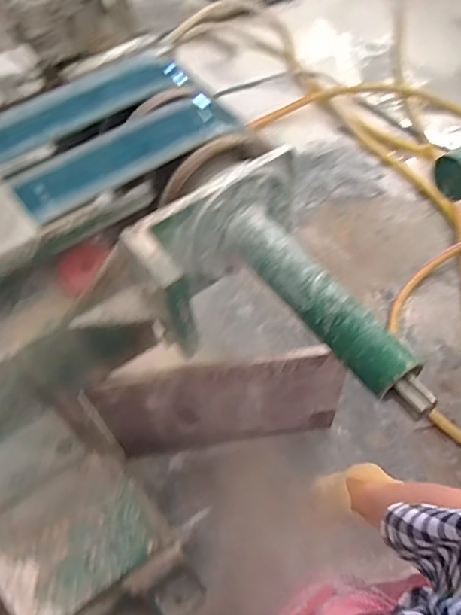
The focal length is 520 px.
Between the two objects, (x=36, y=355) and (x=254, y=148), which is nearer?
(x=36, y=355)

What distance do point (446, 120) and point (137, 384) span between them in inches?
72.43

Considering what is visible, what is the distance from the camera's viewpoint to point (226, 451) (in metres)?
1.407

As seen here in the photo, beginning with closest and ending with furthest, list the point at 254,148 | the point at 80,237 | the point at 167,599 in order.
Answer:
the point at 80,237, the point at 254,148, the point at 167,599

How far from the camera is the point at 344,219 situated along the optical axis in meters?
1.854

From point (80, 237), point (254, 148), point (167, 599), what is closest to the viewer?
point (80, 237)

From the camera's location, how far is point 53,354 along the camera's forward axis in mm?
928

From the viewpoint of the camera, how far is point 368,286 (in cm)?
181.9

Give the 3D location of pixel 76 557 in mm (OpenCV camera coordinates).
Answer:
(-279, 454, 893)

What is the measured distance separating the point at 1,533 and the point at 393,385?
2.437 feet

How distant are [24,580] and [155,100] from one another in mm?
900

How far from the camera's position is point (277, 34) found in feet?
7.977

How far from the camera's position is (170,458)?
1.408m

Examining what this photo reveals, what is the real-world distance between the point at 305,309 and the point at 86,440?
49.2cm

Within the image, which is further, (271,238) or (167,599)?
(167,599)

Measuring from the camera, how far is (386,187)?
200.0cm

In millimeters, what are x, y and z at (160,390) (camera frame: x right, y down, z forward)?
(-147, 183, 1091)

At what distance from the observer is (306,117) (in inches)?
83.99

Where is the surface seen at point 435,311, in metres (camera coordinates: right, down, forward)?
(0.670, 0.022, 1.657)

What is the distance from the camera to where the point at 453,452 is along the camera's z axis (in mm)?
1319

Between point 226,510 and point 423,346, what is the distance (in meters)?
0.767

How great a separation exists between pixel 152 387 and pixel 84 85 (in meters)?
0.573

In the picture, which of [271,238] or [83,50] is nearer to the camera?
[271,238]
